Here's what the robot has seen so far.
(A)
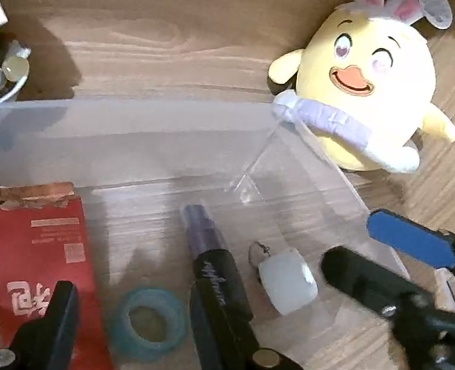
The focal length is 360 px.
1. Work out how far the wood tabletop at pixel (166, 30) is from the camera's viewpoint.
Around 0.312 meters.
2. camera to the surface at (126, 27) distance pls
Around 0.288 meters.
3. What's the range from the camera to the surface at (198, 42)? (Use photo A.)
Around 0.341 meters.
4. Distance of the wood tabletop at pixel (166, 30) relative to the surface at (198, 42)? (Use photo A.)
Around 0.040 meters.
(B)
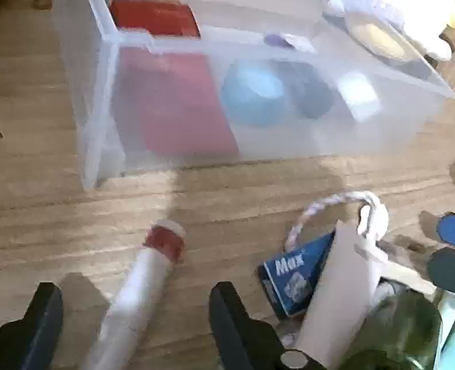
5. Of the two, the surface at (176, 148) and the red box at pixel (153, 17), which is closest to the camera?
The surface at (176, 148).
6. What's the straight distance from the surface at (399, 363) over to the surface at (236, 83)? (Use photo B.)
Around 0.118 meters.
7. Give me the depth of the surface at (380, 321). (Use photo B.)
Around 0.130 meters.
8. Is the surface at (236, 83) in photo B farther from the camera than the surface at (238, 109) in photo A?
No.
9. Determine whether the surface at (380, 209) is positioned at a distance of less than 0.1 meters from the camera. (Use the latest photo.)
No.
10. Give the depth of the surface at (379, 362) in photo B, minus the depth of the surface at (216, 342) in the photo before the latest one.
0.023 meters.
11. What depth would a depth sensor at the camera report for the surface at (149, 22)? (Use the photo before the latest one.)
Around 0.297 meters.
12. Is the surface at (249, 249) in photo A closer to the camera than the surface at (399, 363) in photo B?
No.
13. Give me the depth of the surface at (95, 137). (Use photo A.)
Around 0.198 meters.
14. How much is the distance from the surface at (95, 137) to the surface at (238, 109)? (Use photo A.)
Around 0.100 meters.
